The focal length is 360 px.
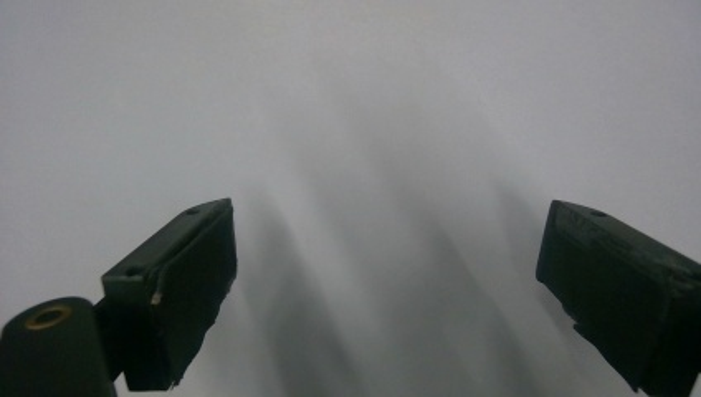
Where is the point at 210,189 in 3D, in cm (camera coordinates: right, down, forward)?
(-5.2, -0.3, 13.3)

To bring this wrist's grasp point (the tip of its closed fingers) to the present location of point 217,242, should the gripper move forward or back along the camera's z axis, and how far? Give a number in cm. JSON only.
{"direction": "back", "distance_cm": 3.1}

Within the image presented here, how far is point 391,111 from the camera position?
14.6cm

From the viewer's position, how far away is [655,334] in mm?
60

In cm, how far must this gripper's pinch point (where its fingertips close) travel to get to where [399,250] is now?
1.9

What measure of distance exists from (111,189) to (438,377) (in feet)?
0.434

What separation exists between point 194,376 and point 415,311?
7.2 cm

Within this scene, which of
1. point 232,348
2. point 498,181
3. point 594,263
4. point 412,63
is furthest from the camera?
point 412,63

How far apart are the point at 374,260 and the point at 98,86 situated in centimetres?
13.7

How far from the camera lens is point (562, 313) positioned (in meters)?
0.116

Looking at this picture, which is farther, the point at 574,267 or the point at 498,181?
the point at 498,181

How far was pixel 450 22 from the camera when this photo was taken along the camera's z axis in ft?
0.538

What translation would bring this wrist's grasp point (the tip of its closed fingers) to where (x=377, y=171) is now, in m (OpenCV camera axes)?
(0.002, -0.017, 0.023)

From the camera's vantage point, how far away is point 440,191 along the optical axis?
0.132 m

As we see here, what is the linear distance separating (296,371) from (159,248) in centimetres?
6.4

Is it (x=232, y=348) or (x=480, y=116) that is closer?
(x=232, y=348)

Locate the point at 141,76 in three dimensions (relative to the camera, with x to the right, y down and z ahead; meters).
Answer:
(-0.089, -0.052, 0.153)

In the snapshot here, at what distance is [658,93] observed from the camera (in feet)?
0.488

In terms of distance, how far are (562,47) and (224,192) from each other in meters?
0.157

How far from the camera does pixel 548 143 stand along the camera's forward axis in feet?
0.459

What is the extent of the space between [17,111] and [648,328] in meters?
0.215

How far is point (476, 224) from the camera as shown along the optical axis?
0.419ft

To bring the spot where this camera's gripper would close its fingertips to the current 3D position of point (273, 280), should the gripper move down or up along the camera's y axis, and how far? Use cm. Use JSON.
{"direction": "down", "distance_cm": 2.1}

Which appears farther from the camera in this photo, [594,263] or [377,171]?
[377,171]

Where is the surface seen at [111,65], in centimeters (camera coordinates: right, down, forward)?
(-10.4, -5.8, 15.6)

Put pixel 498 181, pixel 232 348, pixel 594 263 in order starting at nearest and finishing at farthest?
pixel 594 263 → pixel 232 348 → pixel 498 181

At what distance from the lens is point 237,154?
0.455ft
